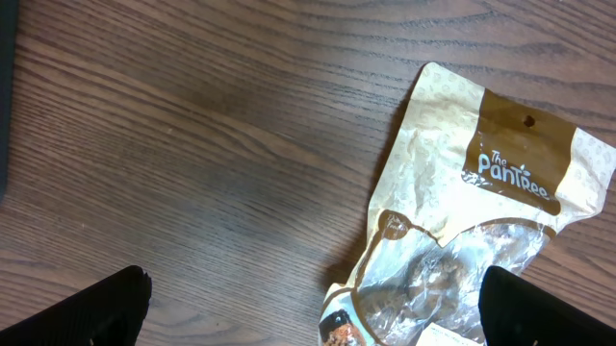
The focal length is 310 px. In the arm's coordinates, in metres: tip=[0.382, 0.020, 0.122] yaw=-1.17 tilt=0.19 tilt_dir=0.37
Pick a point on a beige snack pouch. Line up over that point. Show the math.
Beige snack pouch: at (497, 174)
Spot straight below the gripper: (307, 174)
Error right in the image ≈ 0.118 m
Error up in the image ≈ 0.007 m
Image right, in the arm's axes = (cos(yaw), sin(yaw)) = (cos(-1.17), sin(-1.17)) = (0.390, -0.921)
Image up, in the arm's axes = (-sin(yaw), cos(yaw)) = (0.921, 0.390)
Move = error right · image right + error up · image up = 0.118 · (0.390, -0.921) + 0.007 · (0.921, 0.390) = (0.052, -0.106) m
Goal = tip + move = (0.382, 0.020) + (0.052, -0.106) = (0.434, -0.086) m
Distance to move = √(0.052² + (-0.106)²) = 0.118 m
Lined up before moving (within 0.02 m)? 0.118 ≥ 0.02, so no
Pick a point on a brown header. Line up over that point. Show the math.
Brown header: at (518, 152)
Spot straight below the gripper: (307, 174)
Error right in the image ≈ 0.133 m
Error up in the image ≈ 0.020 m
Image right, in the arm's axes = (cos(yaw), sin(yaw)) = (cos(-1.17), sin(-1.17)) = (0.390, -0.921)
Image up, in the arm's axes = (-sin(yaw), cos(yaw)) = (0.921, 0.390)
Move = error right · image right + error up · image up = 0.133 · (0.390, -0.921) + 0.020 · (0.921, 0.390) = (0.070, -0.115) m
Goal = tip + move = (0.382, 0.020) + (0.070, -0.115) = (0.452, -0.095) m
Distance to move = √(0.070² + (-0.115)²) = 0.135 m
Lined up before moving (within 0.02 m)? 0.135 ≥ 0.02, so no
